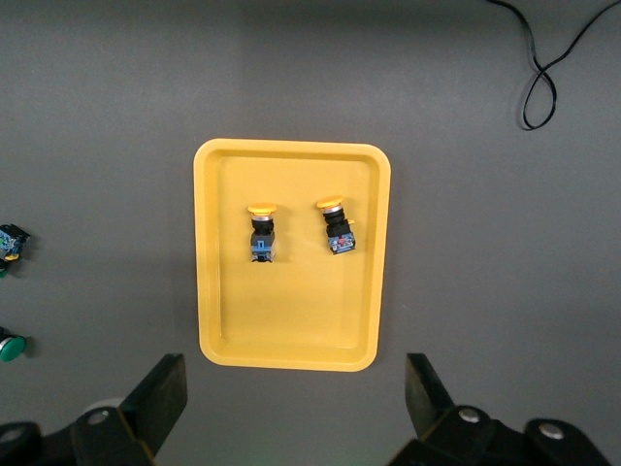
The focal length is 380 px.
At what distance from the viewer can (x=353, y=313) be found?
1.884 feet

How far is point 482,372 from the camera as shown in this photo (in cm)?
59.0

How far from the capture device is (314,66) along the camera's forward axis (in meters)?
0.503

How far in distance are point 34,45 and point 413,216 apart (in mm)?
577

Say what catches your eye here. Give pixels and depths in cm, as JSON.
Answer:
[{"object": "yellow tray", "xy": [292, 311], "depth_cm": 57.8}]

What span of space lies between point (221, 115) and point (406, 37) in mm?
268

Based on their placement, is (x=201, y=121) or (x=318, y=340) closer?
(x=201, y=121)

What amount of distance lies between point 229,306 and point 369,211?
0.843ft

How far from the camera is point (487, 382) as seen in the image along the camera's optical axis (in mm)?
593

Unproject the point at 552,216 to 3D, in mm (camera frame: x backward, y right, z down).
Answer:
(-533, 343, -25)

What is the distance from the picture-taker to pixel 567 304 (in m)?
0.560

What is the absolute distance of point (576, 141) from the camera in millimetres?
510

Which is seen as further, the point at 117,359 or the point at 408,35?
the point at 117,359

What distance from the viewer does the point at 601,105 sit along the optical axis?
19.66 inches

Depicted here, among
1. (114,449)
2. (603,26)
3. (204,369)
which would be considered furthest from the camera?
(204,369)

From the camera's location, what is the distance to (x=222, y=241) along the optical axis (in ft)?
1.826

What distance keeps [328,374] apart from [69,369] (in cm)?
42.9

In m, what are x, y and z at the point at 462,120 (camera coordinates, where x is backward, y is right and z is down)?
(-0.510, 0.204, -0.155)
